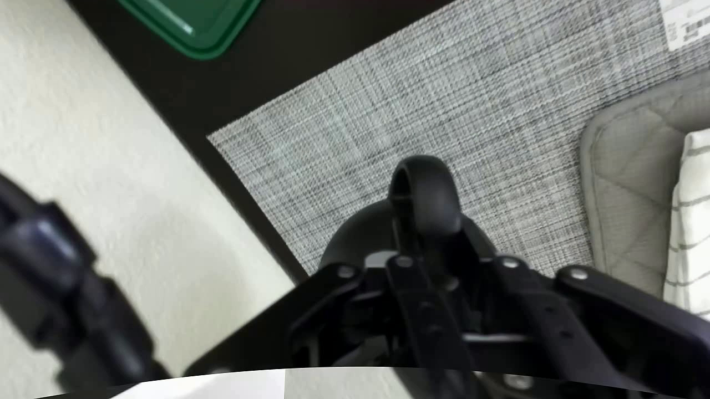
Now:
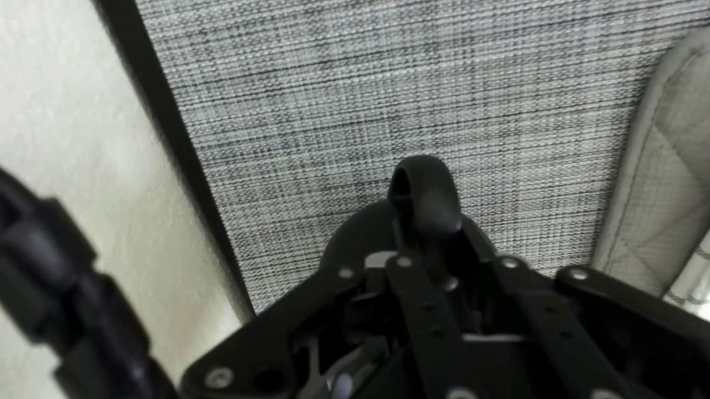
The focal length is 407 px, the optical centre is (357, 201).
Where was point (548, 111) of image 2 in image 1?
[519, 183]
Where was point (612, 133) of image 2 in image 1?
[570, 184]
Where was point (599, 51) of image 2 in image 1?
[537, 141]
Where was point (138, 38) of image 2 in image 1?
[257, 212]
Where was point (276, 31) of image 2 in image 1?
[332, 187]
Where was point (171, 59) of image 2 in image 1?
[276, 218]
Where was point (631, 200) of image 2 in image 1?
[603, 224]
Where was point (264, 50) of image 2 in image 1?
[328, 199]
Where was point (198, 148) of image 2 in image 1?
[303, 262]
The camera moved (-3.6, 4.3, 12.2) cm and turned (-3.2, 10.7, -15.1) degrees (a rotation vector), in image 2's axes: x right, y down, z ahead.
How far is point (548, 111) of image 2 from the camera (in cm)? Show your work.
Match in image 1: (519, 183)
Lens distortion: small
With the camera's turn undone = (519, 183) rotated by (3.2, -10.7, 15.1) degrees = (439, 193)
Shift in x = 439 − 548 = -109 px
Pixels from centre = 439 − 357 = 82 px
Depth = (focal length × move right − pixels from centre × move ahead) ÷ shift = (407 × (-3.6) − 82 × 12.2) ÷ (-109) = (-1465.2 − 1000.4) ÷ (-109) = -2465.6 ÷ (-109) = 22.6 cm
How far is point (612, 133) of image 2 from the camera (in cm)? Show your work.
Match in image 1: (570, 184)
Lens distortion: small
With the camera's turn undone = (570, 184) rotated by (3.2, -10.7, 15.1) degrees = (482, 206)
Shift in x = 482 − 612 = -130 px
Pixels from centre = 482 − 357 = 125 px
Depth = (focal length × move right − pixels from centre × move ahead) ÷ shift = (407 × (-3.6) − 125 × 12.2) ÷ (-130) = (-1465.2 − 1525) ÷ (-130) = -2990.2 ÷ (-130) = 23.0 cm
